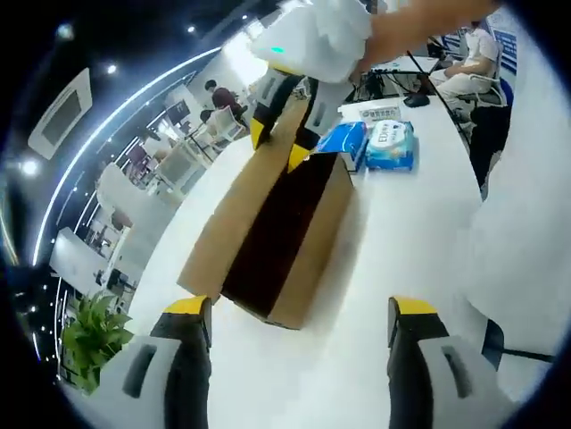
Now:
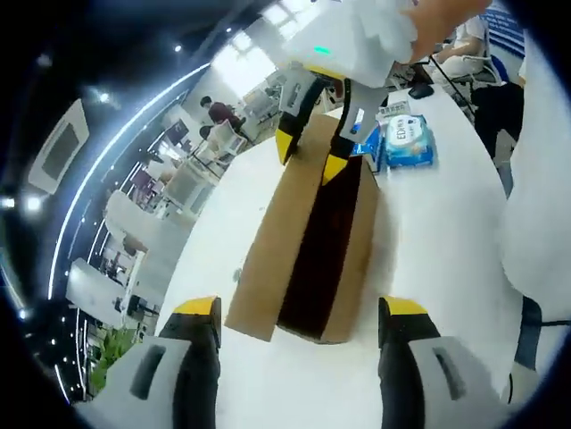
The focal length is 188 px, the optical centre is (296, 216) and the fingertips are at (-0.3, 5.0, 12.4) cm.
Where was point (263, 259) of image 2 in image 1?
[219, 233]
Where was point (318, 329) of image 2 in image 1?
[267, 308]
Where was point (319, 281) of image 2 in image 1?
[275, 262]
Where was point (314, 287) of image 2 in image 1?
[269, 268]
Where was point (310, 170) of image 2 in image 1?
[277, 157]
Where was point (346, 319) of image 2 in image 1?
[299, 306]
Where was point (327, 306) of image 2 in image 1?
[277, 288]
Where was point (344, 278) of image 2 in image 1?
[297, 265]
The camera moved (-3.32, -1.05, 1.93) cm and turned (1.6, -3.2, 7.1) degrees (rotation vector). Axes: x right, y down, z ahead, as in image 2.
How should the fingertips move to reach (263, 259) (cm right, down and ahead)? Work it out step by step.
In image 1: (219, 233)
Lens distortion: too large to triangulate
Depth by eye: about 15.9 cm
Right of the camera = (x - centre x) * depth / focal length = (263 - 296) * 15.9 / 188 = -2.8 cm
Down from the camera = (y - centre y) * depth / focal length = (259 - 216) * 15.9 / 188 = 3.6 cm
Offset = (right, down, depth) - fingertips = (-2.8, 3.6, 15.9) - (-0.3, 5.0, 12.4) = (-2.5, -1.4, 3.5) cm
If I closed now, would that point be between the fingertips? no
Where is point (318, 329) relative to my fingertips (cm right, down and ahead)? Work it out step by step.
In image 1: (267, 308)
Lens distortion: too large to triangulate
Depth by eye: about 18.3 cm
Right of the camera: about 2.5 cm
Down from the camera: about 12.6 cm
Offset = (right, down, depth) - fingertips = (2.5, 12.6, 18.3) - (-0.3, 5.0, 12.4) = (2.8, 7.6, 5.9) cm
If I closed now, would that point be between the fingertips? no
